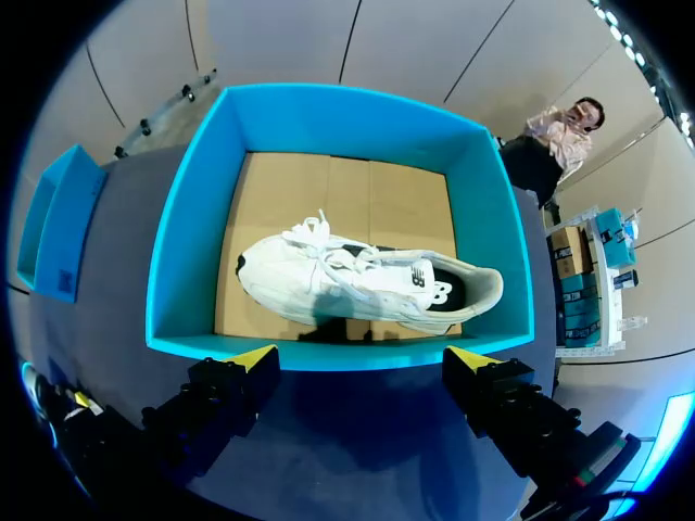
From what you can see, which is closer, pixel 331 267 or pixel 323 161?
pixel 331 267

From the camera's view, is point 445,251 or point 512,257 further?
point 445,251

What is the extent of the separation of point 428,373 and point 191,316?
31.5 centimetres

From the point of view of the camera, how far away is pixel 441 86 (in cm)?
122.2

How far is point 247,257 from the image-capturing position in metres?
0.22

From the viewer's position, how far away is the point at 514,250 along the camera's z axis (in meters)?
0.23

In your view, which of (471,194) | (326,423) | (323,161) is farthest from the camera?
(323,161)

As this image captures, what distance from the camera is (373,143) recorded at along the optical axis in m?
0.32

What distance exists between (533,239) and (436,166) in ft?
0.98

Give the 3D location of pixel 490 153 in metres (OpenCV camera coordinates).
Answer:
(0.181, -0.161, 0.259)

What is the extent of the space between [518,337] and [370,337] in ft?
0.60

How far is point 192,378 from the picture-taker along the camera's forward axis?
2.39 inches

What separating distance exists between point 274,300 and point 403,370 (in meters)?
0.20

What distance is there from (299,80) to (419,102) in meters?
1.48

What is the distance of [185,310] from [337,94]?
300 millimetres

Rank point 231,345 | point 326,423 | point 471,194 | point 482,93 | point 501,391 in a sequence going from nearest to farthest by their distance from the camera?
point 501,391 → point 231,345 → point 326,423 → point 471,194 → point 482,93

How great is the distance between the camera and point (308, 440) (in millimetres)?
239

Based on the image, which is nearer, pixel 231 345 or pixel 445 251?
pixel 231 345

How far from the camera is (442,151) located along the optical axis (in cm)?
32.5

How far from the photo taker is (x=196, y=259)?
20.0 centimetres

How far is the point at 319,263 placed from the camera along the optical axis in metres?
0.20

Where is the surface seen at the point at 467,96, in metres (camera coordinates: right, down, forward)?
(0.812, -1.328, 1.269)

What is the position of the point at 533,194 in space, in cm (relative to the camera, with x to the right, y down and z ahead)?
(46.1, -19.5, 46.9)
